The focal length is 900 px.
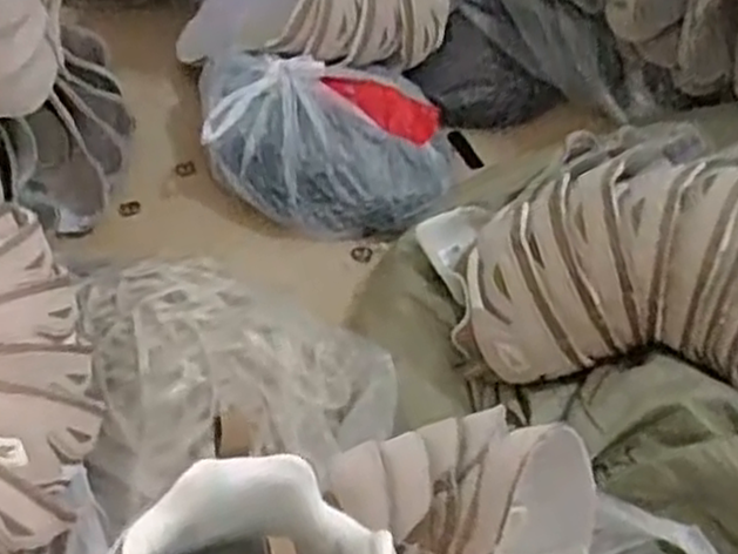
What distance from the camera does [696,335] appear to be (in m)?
0.72

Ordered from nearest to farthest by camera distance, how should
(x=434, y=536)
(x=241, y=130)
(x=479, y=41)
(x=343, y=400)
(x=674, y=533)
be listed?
(x=434, y=536), (x=674, y=533), (x=343, y=400), (x=241, y=130), (x=479, y=41)

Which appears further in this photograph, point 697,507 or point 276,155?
point 276,155

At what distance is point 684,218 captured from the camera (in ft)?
2.27

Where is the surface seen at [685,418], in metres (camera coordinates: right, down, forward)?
(0.233, 0.104, 0.671)

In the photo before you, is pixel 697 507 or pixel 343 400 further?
pixel 343 400

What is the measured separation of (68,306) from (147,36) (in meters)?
0.55

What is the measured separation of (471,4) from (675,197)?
436mm

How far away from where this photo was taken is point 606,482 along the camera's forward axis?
0.70m

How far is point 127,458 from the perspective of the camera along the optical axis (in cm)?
70.7

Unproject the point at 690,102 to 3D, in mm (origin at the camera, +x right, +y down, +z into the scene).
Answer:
(377, -204, 1069)

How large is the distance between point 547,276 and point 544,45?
43.8cm

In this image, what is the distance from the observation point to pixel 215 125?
904mm

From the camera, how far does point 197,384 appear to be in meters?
0.72

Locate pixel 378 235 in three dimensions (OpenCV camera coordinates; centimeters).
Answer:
(1.0, -4.3, 92.4)

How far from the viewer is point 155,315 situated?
768mm

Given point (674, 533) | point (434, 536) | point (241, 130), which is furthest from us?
point (241, 130)

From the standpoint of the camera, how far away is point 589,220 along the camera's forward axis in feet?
2.29

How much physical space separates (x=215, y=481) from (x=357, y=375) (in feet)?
1.41

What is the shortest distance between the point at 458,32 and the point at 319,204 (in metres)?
0.28

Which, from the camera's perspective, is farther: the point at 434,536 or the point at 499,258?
the point at 499,258

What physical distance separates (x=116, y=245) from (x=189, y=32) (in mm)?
295

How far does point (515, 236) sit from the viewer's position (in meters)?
0.70
